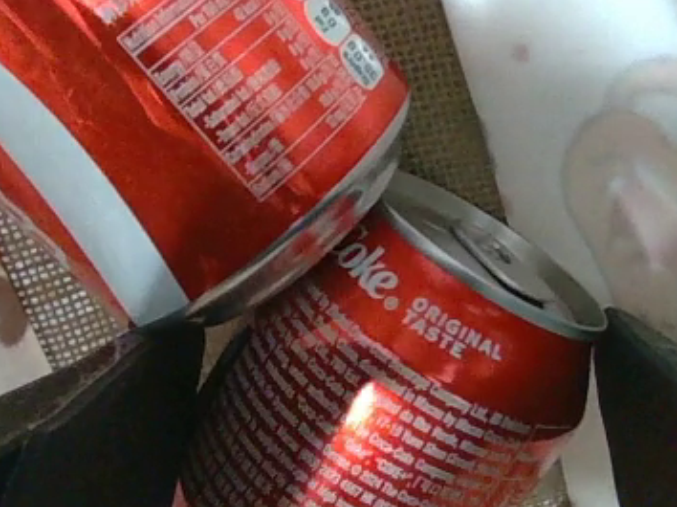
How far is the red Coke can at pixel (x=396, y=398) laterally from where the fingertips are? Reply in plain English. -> The left-right offset of the red Coke can at pixel (x=396, y=398) with respect to the end effector is 0.2 cm to the left.
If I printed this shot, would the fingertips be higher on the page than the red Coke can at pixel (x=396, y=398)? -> Yes.
